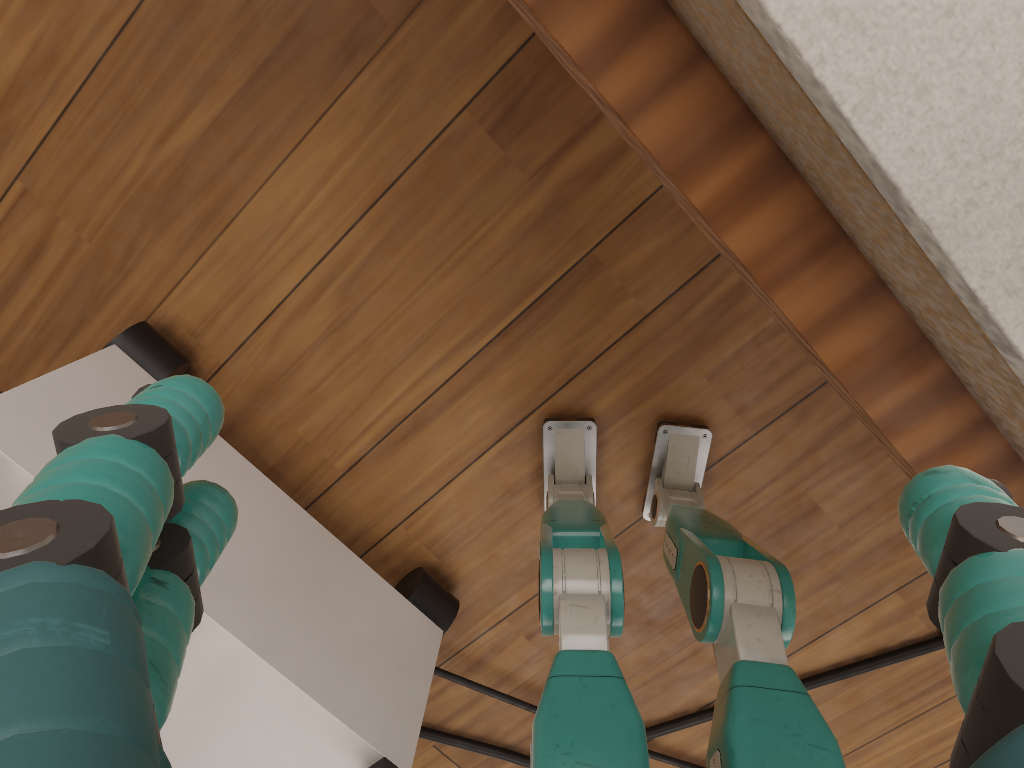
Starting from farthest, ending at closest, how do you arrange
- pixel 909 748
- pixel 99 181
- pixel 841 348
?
pixel 909 748 → pixel 99 181 → pixel 841 348

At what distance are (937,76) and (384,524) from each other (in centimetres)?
115.6

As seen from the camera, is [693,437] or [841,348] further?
[693,437]

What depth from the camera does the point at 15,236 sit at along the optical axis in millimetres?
1121

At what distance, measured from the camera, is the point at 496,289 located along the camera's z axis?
110.0cm

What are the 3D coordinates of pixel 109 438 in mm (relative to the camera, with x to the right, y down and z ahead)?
(-59, 8, 94)

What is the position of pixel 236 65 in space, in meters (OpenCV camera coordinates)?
(-0.432, -0.499, 1.005)

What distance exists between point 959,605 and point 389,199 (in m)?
1.061

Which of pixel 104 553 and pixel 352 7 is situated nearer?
pixel 104 553

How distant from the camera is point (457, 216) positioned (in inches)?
41.82

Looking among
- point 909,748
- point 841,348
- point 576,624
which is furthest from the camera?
point 909,748

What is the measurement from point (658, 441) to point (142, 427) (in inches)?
43.45

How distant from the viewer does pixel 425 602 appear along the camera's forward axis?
3.976 feet

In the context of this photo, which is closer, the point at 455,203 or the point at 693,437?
the point at 455,203

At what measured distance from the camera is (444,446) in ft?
3.963

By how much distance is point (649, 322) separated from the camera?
110.3 cm

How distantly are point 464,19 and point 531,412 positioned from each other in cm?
64.4

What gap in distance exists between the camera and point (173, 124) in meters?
1.041

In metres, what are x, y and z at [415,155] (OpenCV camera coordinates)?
(-0.156, -0.368, 1.034)

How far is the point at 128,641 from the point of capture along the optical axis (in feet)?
0.204

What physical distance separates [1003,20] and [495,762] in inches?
62.75

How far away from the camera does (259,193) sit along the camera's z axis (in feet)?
3.510

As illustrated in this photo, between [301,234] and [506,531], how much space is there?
2.192 feet
